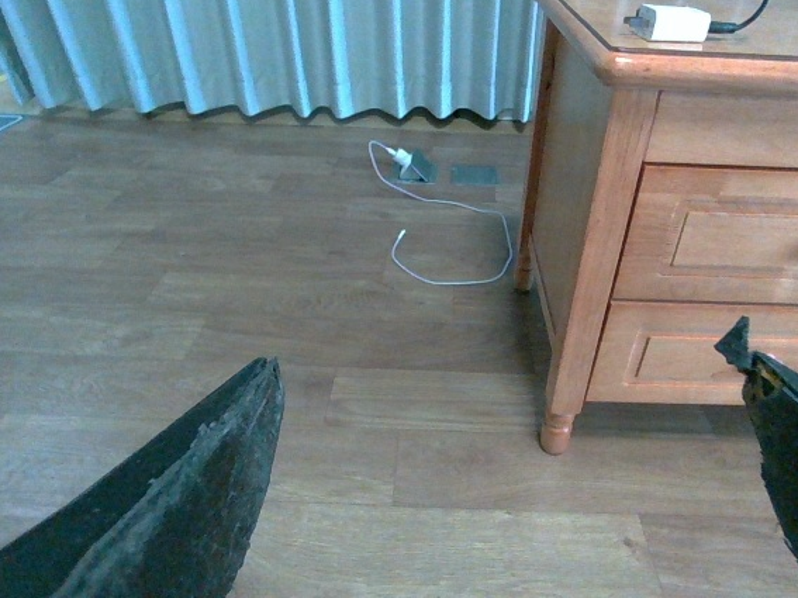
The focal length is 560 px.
remaining fingertip advance to the white plug at (655, 21) (cm) = 39.9
vertical error from the tool axis to the white plug at (655, 21), wrist view (cm) = up: 1.5
the white plug at (655, 21) horizontal side vs hand = right
